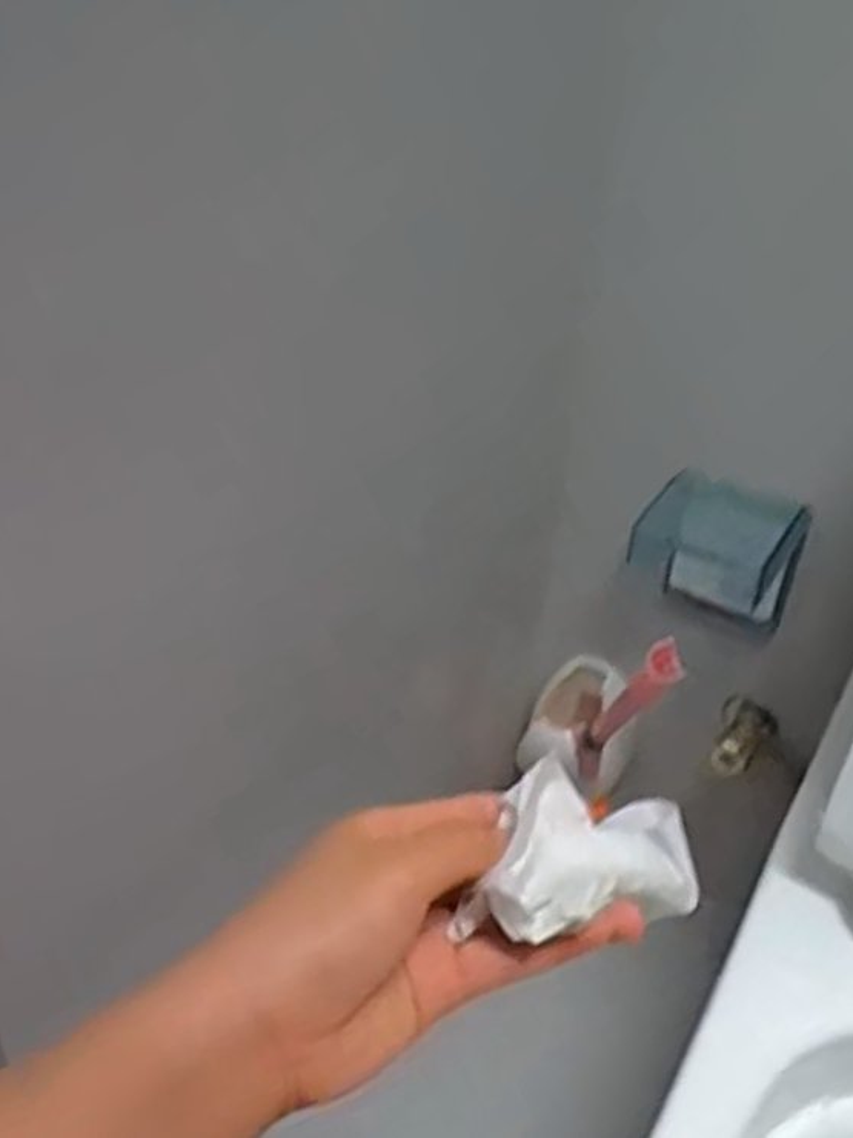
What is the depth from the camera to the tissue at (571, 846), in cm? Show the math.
Edges: (461, 899), (699, 898)
Physical size across the view ≈ 7.9 cm
Size in the image = √((699 − 461)² + (899 − 898)²) = 238 px
Focal length ≈ 1080 px
Depth = focal length × physical size / size in the image = 1080 × 7.9 / 238 = 35.8 cm
